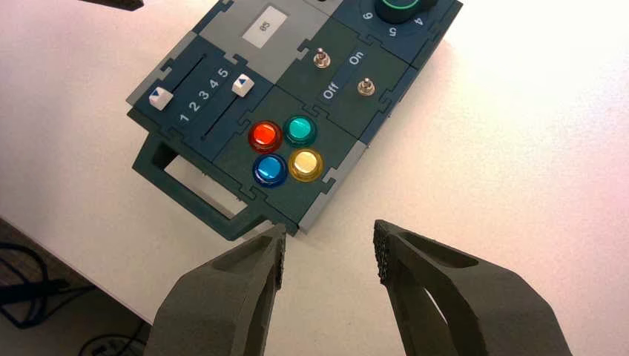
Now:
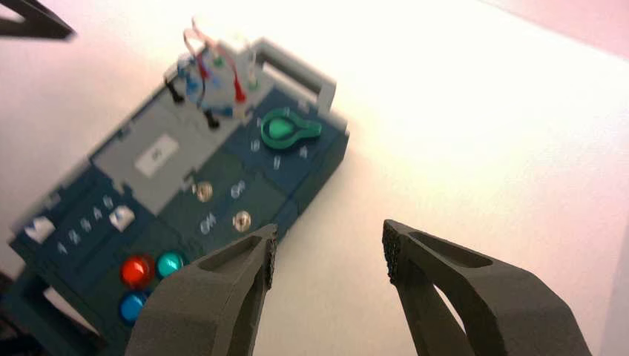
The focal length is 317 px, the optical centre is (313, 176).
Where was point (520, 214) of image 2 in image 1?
[568, 202]
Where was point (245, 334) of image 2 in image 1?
on the gripper
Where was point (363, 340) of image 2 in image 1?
[383, 323]
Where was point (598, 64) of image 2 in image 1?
out of view
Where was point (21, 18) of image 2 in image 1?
out of view
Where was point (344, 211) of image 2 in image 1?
[372, 182]
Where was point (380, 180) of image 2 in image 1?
[414, 152]
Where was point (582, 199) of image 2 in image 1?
out of view
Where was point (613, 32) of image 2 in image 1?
out of view
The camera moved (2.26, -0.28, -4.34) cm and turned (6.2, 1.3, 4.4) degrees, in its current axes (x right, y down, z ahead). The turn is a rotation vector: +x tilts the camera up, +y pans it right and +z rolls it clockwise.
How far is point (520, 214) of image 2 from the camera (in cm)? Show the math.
In image 1: (568, 202)
Lens distortion: small
With the camera's turn undone = (568, 202) rotated by (-6.2, -1.3, -4.4) degrees = (562, 217)
Shift in x = 562 − 520 = 42 px
Pixels from centre = 562 − 313 = 249 px
Depth = (focal length × move right − pixels from centre × move ahead) ÷ shift = (317 × 2.26 − 249 × (-4.34)) ÷ 42 = (716.42 − (-1080.66)) ÷ 42 = 1797.08 ÷ 42 = 42.8 cm
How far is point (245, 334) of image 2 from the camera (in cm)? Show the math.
In image 1: it moves with the camera, so can't triangulate
Depth ≈ 10.5 cm
